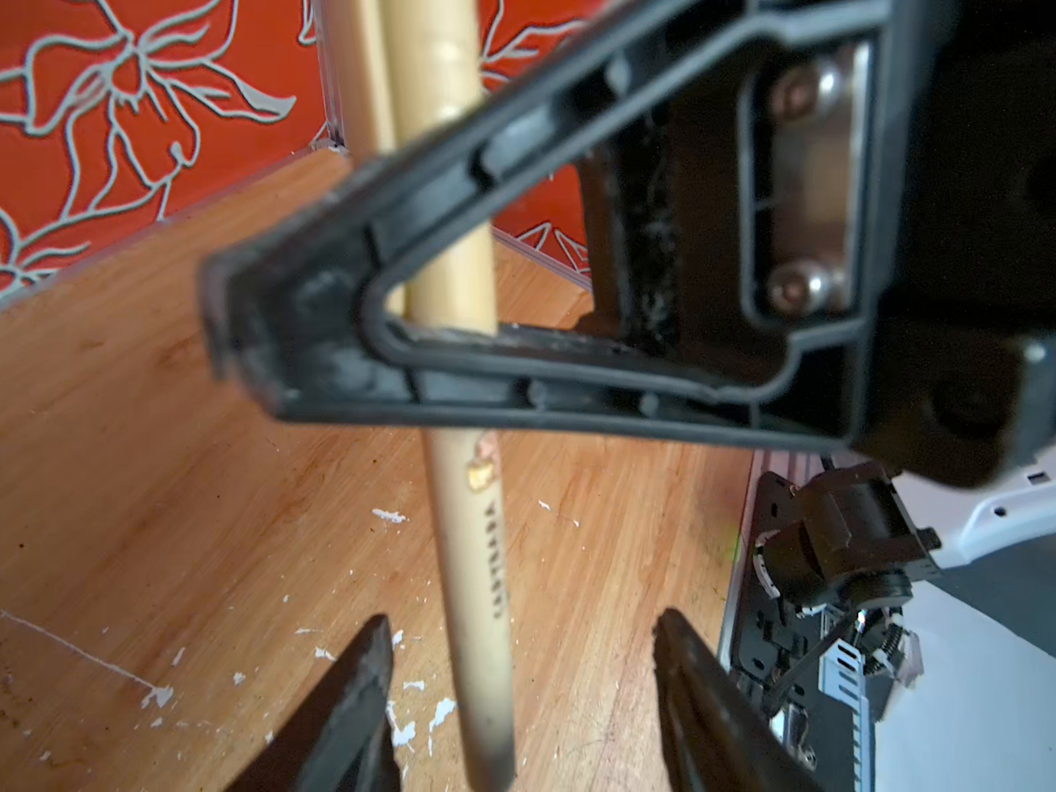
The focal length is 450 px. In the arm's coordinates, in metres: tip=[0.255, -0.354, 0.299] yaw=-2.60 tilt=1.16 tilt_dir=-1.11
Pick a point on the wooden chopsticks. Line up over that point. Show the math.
Wooden chopsticks: at (431, 74)
Spot straight below the gripper: (441, 731)
Error right in the picture ≈ -0.025 m
Error up in the picture ≈ 0.035 m
Picture right, in the arm's axes = (cos(yaw), sin(yaw)) = (cos(-2.60), sin(-2.60)) = (-0.857, -0.516)
Picture up, in the arm's axes = (-sin(yaw), cos(yaw)) = (0.516, -0.857)
Move = error right · picture right + error up · picture up = -0.025 · (-0.857, -0.516) + 0.035 · (0.516, -0.857) = (0.039, -0.017) m
New position = tip + move = (0.255, -0.354) + (0.039, -0.017) = (0.294, -0.371) m
Length of the move = √(0.039² + (-0.017)²) = 0.043 m
Lined up to begin with (within 0.02 m)? 0.043 ≥ 0.02, so no
